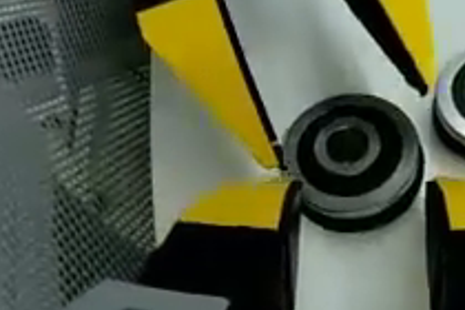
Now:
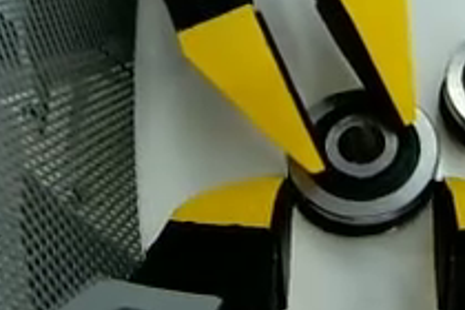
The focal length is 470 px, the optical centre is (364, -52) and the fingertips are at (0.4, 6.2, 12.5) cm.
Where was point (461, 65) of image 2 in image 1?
[451, 77]
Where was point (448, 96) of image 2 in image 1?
[438, 108]
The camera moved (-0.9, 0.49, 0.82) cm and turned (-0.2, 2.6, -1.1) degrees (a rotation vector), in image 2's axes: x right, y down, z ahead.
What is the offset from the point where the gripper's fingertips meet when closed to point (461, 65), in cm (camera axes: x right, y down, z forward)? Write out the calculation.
Match in image 1: (451, 77)
Lens distortion: small
Without the rotation = (451, 77) rotated by (0.2, -2.6, 1.1) degrees = (427, 76)
Disparity in x = 427 - 461 = -34 px
Pixels from centre = 427 - 364 = 63 px
Depth = (focal length * move right - pixels from centre * move ahead) / disparity = (470 * (-0.9) - 63 * 0.82) / (-34) = (-423 - 51.66) / (-34) = -474.66 / (-34) = 14.0 cm
Right of the camera ~ 3.0 cm
Down from the camera ~ 3.6 cm
Offset = (right, down, depth) - fingertips = (3.0, 3.6, 14.0) - (0.4, 6.2, 12.5) = (2.6, -2.6, 1.5) cm
If I closed now, would that point be between the fingertips? no
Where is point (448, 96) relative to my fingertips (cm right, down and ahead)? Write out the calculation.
Match in image 1: (438, 108)
Lens distortion: small
Without the rotation = (438, 108) rotated by (0.2, -2.6, 1.1) degrees = (413, 106)
Disparity in x = 413 - 448 = -35 px
Pixels from centre = 413 - 364 = 49 px
Depth = (focal length * move right - pixels from centre * move ahead) / disparity = (470 * (-0.9) - 49 * 0.82) / (-35) = (-423 - 40.18) / (-35) = -463.18 / (-35) = 13.2 cm
Right of the camera ~ 2.5 cm
Down from the camera ~ 4.3 cm
Offset = (right, down, depth) - fingertips = (2.5, 4.3, 13.2) - (0.4, 6.2, 12.5) = (2.1, -1.9, 0.7) cm
If I closed now, would that point be between the fingertips? no
